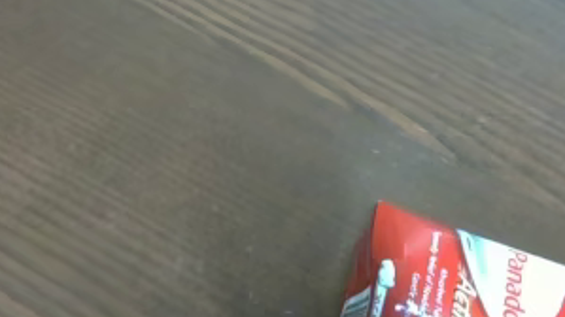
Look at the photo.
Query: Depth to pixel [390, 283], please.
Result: 20.8 centimetres.
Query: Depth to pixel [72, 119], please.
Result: 28.3 centimetres.
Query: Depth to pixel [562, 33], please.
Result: 40.2 centimetres.
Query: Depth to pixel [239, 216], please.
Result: 26.1 centimetres.
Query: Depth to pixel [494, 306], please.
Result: 20.9 centimetres.
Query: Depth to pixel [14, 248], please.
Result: 23.7 centimetres.
